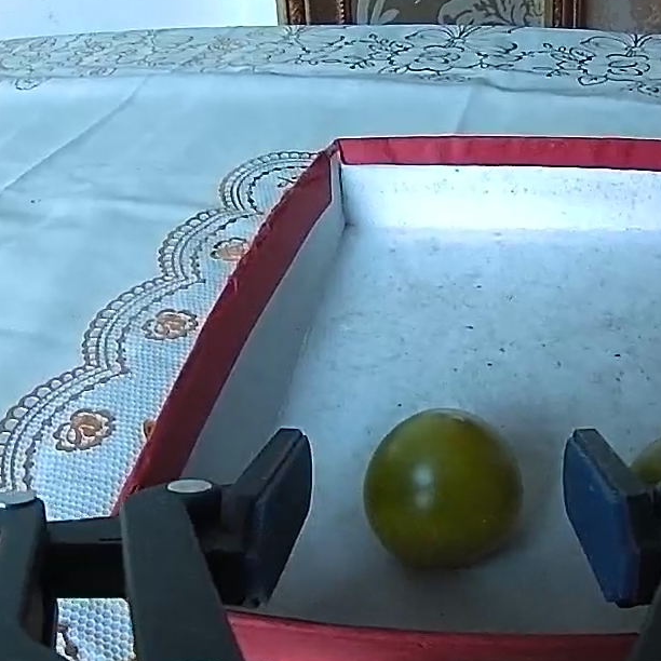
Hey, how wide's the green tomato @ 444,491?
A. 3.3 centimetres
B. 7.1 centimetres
A.
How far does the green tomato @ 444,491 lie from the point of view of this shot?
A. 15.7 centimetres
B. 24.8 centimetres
A.
